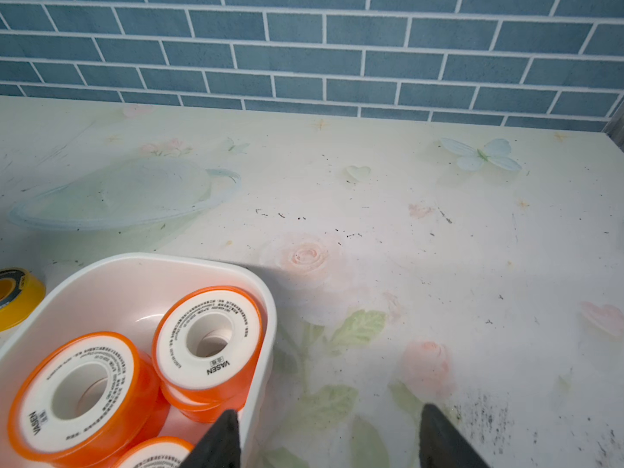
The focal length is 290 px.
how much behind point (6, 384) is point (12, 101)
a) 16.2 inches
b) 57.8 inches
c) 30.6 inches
a)
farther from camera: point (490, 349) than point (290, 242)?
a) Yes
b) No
b)
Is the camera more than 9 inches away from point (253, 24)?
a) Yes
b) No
a)
